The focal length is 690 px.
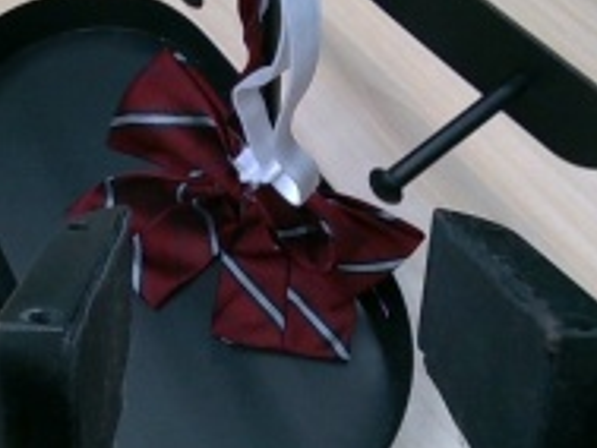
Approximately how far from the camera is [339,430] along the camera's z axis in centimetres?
29.2

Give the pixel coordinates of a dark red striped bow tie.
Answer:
(238, 235)

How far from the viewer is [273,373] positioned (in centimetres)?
30.1

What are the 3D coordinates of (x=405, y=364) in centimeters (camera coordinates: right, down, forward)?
(4.3, 5.8, 29.2)

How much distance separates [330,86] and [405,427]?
18.4 centimetres

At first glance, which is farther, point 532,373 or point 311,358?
point 311,358

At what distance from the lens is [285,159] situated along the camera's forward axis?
215 millimetres

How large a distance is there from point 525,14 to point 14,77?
11.76 inches

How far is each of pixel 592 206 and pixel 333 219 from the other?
0.527 ft

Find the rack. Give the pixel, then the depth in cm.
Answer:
(475, 20), 15.4 cm

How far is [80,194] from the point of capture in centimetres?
33.7

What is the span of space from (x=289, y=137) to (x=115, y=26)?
0.716ft

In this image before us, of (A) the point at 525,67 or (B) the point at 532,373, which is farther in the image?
(A) the point at 525,67

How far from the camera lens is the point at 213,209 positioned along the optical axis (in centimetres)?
30.1

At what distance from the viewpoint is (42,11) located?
1.193ft

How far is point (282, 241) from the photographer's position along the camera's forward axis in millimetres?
268

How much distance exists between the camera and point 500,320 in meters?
0.08

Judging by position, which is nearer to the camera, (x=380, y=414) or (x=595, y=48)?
(x=380, y=414)

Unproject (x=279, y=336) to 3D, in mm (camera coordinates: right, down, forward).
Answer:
(-9, 49, 303)
